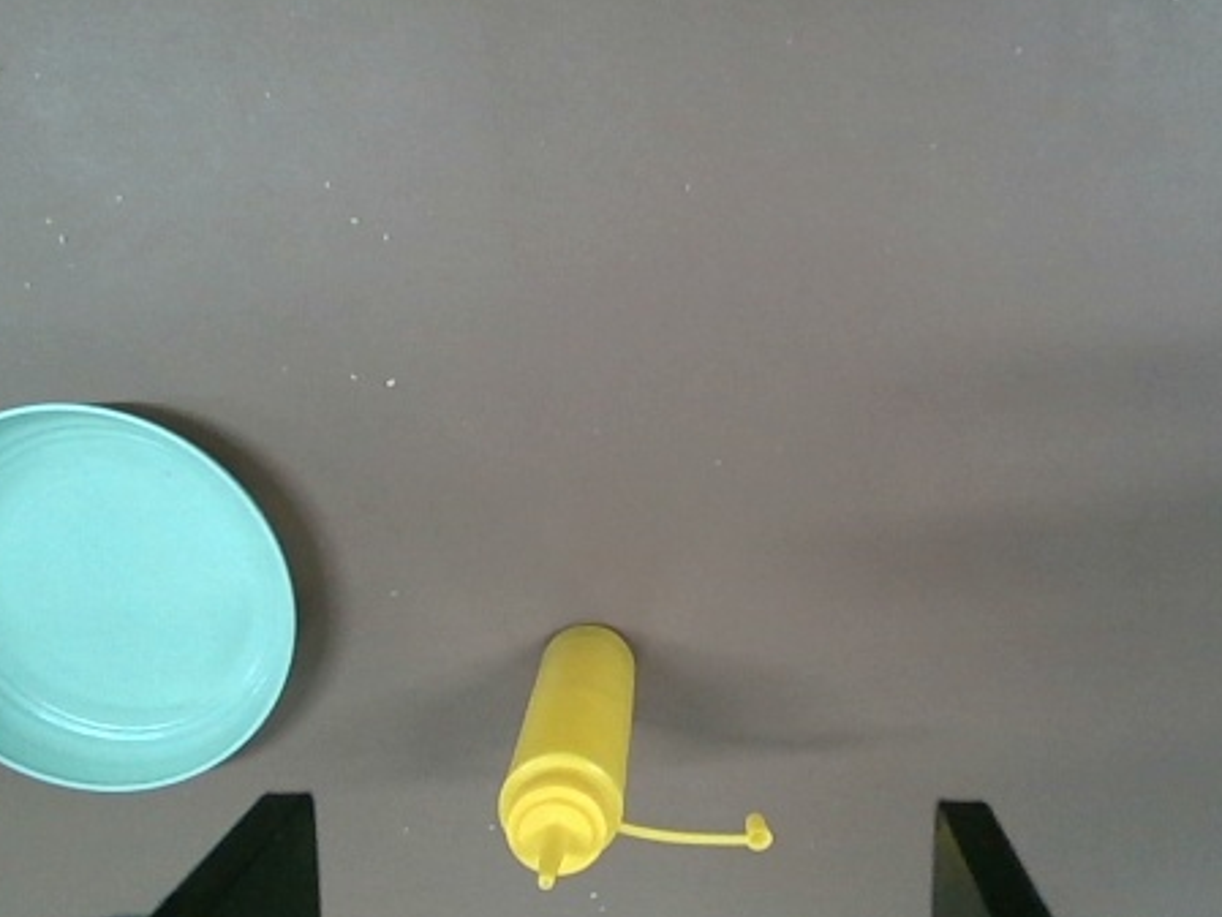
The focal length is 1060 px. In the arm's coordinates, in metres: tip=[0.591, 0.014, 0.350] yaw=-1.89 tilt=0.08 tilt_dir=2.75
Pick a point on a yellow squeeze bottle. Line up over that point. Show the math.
Yellow squeeze bottle: pixel (564, 795)
Spot straight below the gripper: (679, 421)
Gap right in the picture: about -0.040 m
Gap up in the picture: about -0.105 m
Picture right, in the arm's axes = (cos(yaw), sin(yaw)) = (cos(-1.89), sin(-1.89)) = (-0.314, -0.949)
Picture up, in the arm's axes = (-sin(yaw), cos(yaw)) = (0.949, -0.314)
Move = gap right * picture right + gap up * picture up = -0.040 * (-0.314, -0.949) + (-0.105) * (0.949, -0.314) = (-0.087, 0.071) m
Goal = tip + move = (0.591, 0.014) + (-0.087, 0.071) = (0.504, 0.085) m
Distance to move = sqrt((-0.087)^2 + 0.071^2) = 0.112 m
Lined up to begin with (within 0.02 m)? 0.112 >= 0.02, so no
